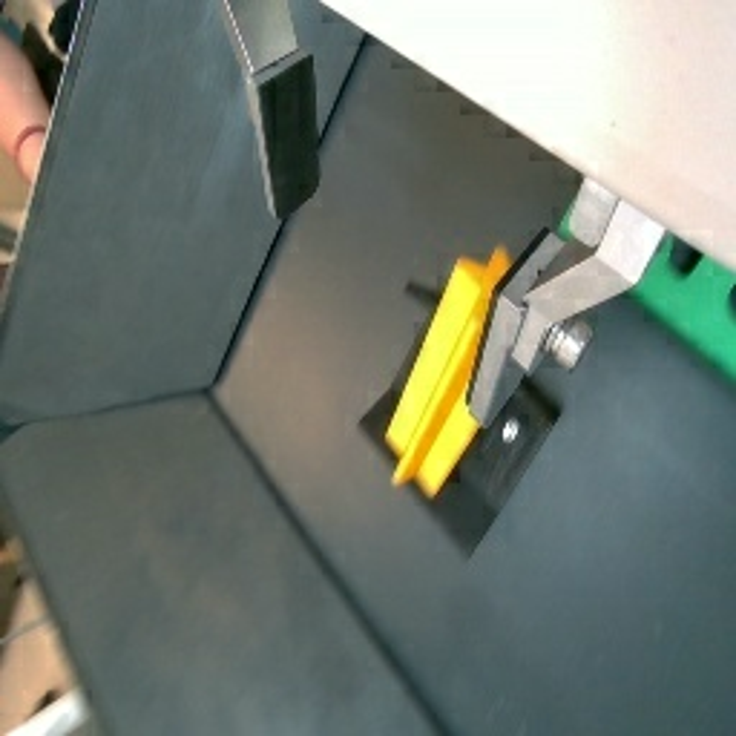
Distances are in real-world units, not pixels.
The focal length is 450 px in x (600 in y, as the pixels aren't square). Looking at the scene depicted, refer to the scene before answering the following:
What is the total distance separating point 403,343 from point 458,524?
0.125m

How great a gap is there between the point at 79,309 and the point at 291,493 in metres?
0.261

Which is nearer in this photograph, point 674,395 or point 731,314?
point 731,314

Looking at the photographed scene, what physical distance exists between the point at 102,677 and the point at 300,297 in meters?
0.311

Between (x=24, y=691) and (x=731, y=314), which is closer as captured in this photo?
(x=731, y=314)

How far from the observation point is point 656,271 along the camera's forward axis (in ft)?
0.874

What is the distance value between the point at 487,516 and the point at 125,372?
0.390 meters

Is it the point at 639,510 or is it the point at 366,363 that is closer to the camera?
the point at 639,510

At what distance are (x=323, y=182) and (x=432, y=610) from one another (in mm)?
314

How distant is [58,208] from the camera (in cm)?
42.3

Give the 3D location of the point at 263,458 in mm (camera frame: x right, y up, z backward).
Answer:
(-103, -72, -478)

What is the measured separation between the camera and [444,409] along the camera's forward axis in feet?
0.960

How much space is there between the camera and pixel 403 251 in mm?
398

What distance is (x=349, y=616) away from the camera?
41.5cm

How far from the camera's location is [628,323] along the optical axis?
1.040 feet

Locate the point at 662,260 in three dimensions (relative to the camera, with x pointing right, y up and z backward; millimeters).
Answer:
(180, 48, -265)

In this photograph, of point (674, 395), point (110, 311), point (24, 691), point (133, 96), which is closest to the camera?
point (674, 395)

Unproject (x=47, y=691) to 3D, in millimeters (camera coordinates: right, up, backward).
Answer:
(-1129, -877, -1609)

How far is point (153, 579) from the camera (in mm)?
422

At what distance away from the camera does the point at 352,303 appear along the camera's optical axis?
423 millimetres

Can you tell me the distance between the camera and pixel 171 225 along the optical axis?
17.32 inches

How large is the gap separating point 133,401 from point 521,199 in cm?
42.8

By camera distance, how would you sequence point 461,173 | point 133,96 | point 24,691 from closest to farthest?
point 461,173 < point 133,96 < point 24,691
